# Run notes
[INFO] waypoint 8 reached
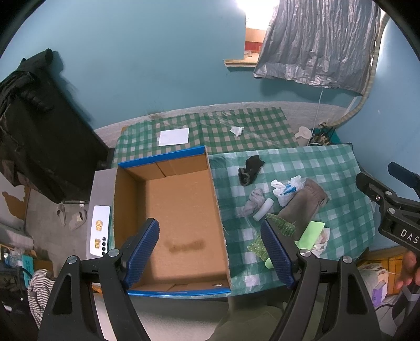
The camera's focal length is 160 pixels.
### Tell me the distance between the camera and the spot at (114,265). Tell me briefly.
The spot at (114,265) sits 6.4 cm from the camera.

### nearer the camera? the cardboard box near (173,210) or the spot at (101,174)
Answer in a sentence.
Checking the cardboard box near (173,210) against the spot at (101,174), the one with less depth is the cardboard box near (173,210).

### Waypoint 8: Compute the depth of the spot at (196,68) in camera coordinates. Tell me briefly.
The camera depth at the spot at (196,68) is 71.8 cm.

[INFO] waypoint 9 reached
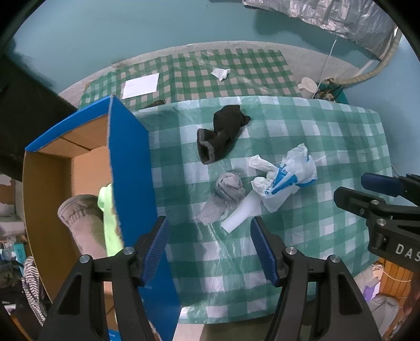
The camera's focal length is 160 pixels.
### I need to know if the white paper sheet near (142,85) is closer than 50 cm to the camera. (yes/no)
no

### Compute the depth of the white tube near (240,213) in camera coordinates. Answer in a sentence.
Looking through the camera, the white tube near (240,213) is about 21.2 cm away.

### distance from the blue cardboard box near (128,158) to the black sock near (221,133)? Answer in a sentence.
A string stretched from the blue cardboard box near (128,158) to the black sock near (221,133) would measure 11.7 cm.

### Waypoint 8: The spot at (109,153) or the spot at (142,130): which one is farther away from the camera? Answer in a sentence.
Of the spot at (109,153) and the spot at (142,130), the camera is farther from the spot at (109,153).

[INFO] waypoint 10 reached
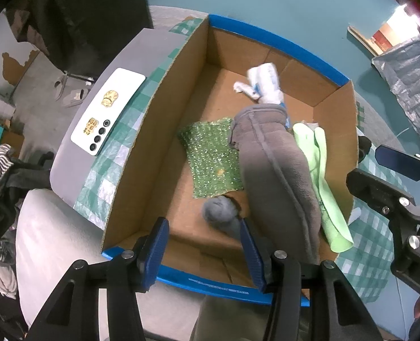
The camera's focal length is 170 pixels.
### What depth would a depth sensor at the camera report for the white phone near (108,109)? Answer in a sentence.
The camera depth at the white phone near (108,109) is 24.1 cm.

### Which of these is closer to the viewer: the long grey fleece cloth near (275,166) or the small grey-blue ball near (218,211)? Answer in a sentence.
The long grey fleece cloth near (275,166) and the small grey-blue ball near (218,211) differ in depth, and the closer of them is the long grey fleece cloth.

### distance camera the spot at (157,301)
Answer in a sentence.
The camera is separated from the spot at (157,301) by 45.0 cm.

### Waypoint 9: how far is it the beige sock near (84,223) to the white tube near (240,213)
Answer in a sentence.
The 3D distance between the beige sock near (84,223) and the white tube near (240,213) comes to 20.7 cm.

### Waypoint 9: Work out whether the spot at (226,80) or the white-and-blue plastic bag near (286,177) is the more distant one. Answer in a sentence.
For the spot at (226,80) versus the white-and-blue plastic bag near (286,177), the deeper object is the spot at (226,80).

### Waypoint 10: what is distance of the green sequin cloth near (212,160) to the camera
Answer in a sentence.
The camera is separated from the green sequin cloth near (212,160) by 23.6 cm.

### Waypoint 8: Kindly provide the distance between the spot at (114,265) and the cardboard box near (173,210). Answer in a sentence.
Measured in 3D, the distance from the spot at (114,265) to the cardboard box near (173,210) is 35.4 cm.

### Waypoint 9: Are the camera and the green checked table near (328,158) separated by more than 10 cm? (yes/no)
yes

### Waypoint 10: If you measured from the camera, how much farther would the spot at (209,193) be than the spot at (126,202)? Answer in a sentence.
Depth-wise, the spot at (209,193) exceeds the spot at (126,202) by 7.9 cm.

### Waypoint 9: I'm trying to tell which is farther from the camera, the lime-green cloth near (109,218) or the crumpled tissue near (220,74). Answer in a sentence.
Of the pair the lime-green cloth near (109,218) and the crumpled tissue near (220,74), the one farther out is the crumpled tissue.

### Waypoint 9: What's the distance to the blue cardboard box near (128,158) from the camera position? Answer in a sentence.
The z-distance from the camera to the blue cardboard box near (128,158) is 16.0 cm.

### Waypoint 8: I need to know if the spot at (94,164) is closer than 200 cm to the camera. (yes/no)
yes

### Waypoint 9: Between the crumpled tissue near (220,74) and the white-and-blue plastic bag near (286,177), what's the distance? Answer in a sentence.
The Euclidean distance from the crumpled tissue near (220,74) to the white-and-blue plastic bag near (286,177) measures 62.3 cm.

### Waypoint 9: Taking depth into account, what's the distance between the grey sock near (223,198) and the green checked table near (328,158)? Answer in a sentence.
Measured in 3D, the distance from the grey sock near (223,198) to the green checked table near (328,158) is 20.7 cm.

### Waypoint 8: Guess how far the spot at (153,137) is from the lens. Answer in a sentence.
The distance from the camera to the spot at (153,137) is 97.2 cm.

